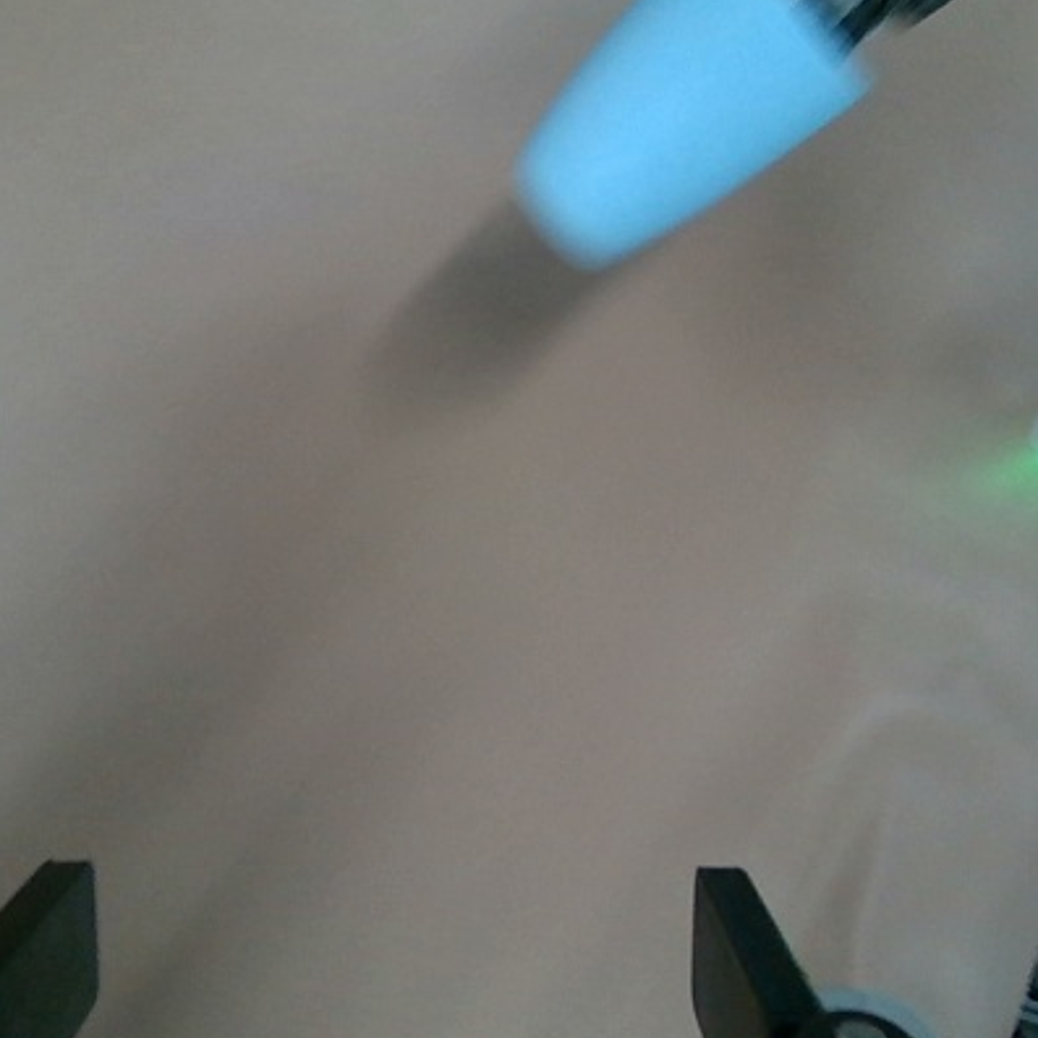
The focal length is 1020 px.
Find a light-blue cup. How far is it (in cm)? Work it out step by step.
Pixel: (725, 69)
Edges: (614, 27), (731, 190)
Size in the image = √((731 − 614)² + (190 − 27)²) = 201 px
Real size ≈ 8.4 cm
Depth = focal length × real size ÷ size in the image = 1020 × 8.4 ÷ 201 = 42.6 cm
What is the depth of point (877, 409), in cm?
79.0
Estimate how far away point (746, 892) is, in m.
0.137
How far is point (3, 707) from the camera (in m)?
0.432
